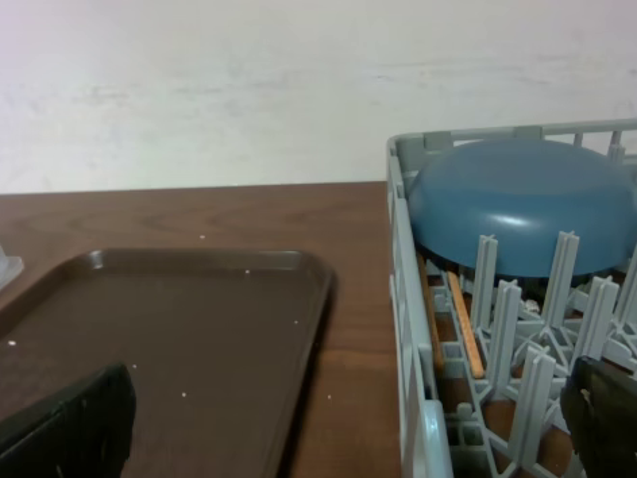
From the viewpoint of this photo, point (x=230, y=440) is 28.2 centimetres away.
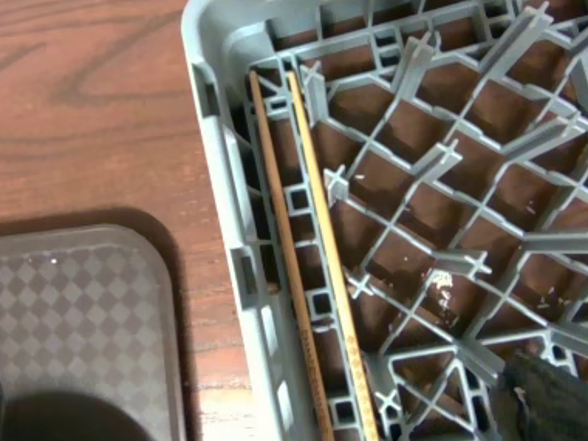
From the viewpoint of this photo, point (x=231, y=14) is 26.7 centimetres away.
